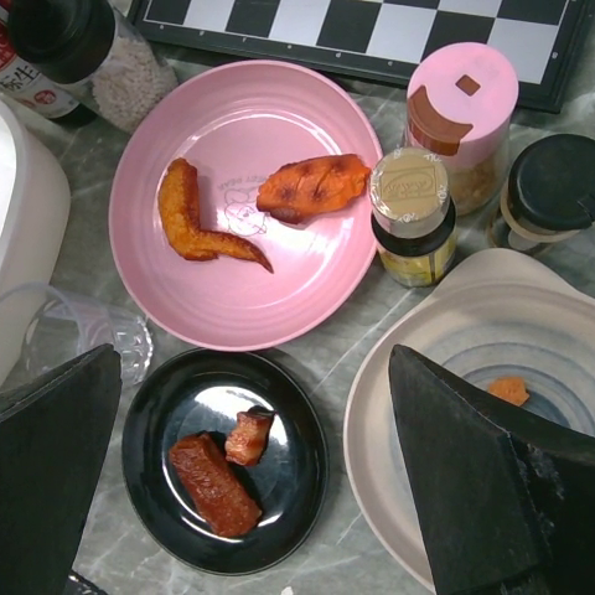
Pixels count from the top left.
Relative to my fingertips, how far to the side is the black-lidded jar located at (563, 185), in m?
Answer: 0.125 m to the right
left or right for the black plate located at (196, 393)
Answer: left
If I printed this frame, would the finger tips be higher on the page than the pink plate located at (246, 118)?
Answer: no
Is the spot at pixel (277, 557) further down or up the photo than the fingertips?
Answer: down
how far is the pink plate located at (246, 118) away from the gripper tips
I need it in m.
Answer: approximately 0.253 m
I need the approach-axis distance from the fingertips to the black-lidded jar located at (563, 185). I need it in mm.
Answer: approximately 82 mm
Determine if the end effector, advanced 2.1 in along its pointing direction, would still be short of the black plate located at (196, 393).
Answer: yes
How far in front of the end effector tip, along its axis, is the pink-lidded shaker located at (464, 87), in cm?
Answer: approximately 12.5 cm
